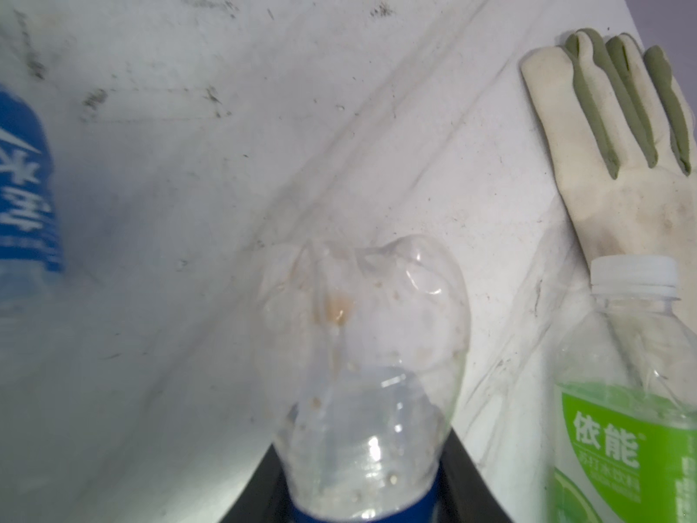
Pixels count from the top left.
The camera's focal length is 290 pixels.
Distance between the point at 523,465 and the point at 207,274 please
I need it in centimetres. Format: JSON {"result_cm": 17.8}
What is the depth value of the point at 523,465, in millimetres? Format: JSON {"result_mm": 149}
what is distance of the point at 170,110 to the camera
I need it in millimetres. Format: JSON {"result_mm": 127}
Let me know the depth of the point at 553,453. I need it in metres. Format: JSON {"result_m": 0.153}
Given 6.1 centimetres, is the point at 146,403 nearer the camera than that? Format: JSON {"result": false}
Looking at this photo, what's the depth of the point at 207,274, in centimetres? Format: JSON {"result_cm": 12.5}
